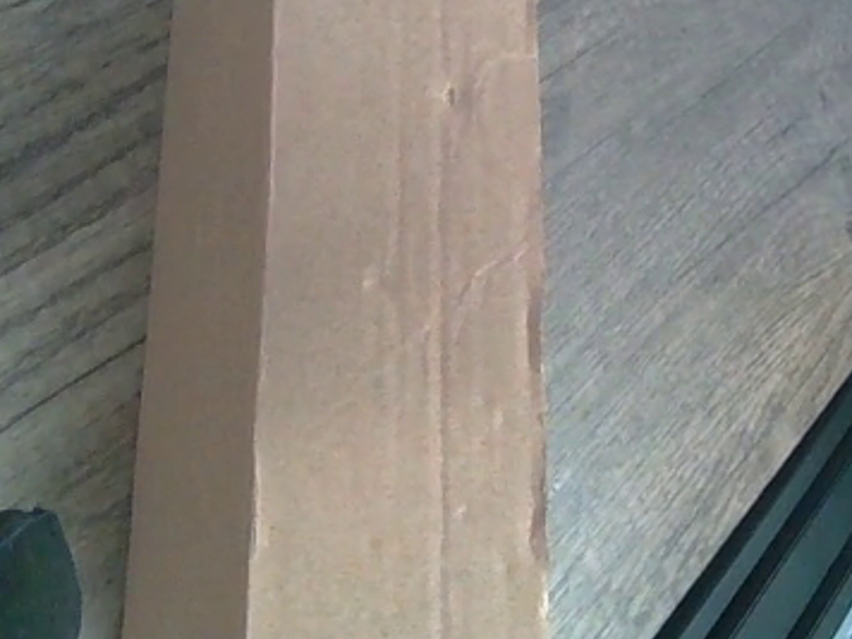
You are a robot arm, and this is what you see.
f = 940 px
end effector lateral offset to the box located at (336, 570): 28 millimeters left
the box located at (336, 570) distance to camera: 158 millimeters
